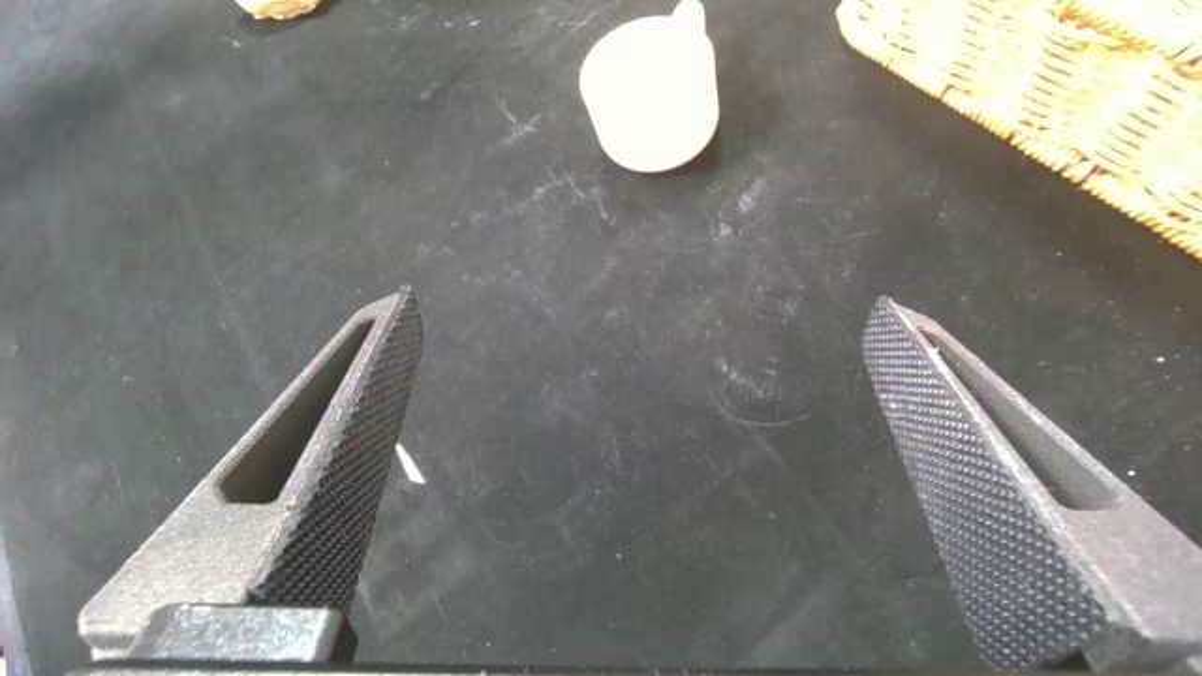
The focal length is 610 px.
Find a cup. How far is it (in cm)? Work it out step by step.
Position in the image: (650, 98)
Edges: (591, 118), (715, 70)
Span in the image = √((715 − 591)² + (118 − 70)²) = 133 px
Physical span ≈ 5.4 cm
Depth = focal length × physical span ÷ span in the image = 610 × 5.4 ÷ 133 = 24.8 cm
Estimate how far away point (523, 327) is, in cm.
26.5
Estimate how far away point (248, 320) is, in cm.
30.6
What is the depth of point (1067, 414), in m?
0.200
